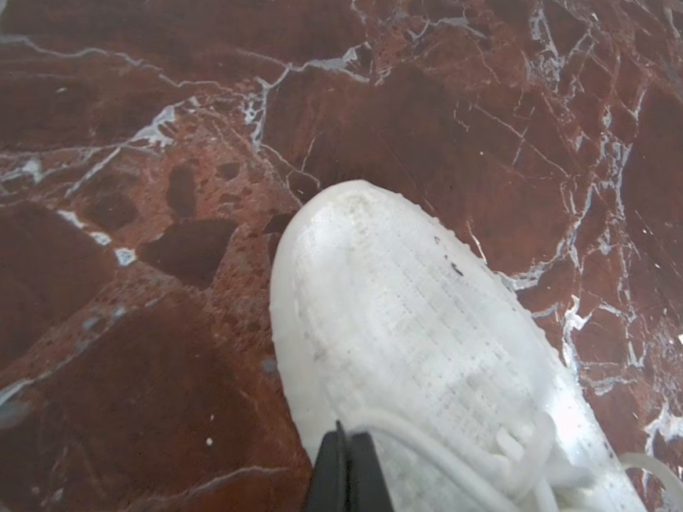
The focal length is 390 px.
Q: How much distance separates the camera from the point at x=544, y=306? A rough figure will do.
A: roughly 0.18 m
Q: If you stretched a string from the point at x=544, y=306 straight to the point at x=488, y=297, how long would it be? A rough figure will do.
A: roughly 0.06 m
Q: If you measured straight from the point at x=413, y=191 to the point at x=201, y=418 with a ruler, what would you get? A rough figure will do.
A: roughly 0.12 m
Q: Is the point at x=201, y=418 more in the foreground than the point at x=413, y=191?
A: yes
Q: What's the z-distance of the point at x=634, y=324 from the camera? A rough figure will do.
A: roughly 0.20 m
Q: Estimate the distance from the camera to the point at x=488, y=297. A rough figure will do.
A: roughly 0.13 m
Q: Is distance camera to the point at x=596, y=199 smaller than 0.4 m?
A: yes
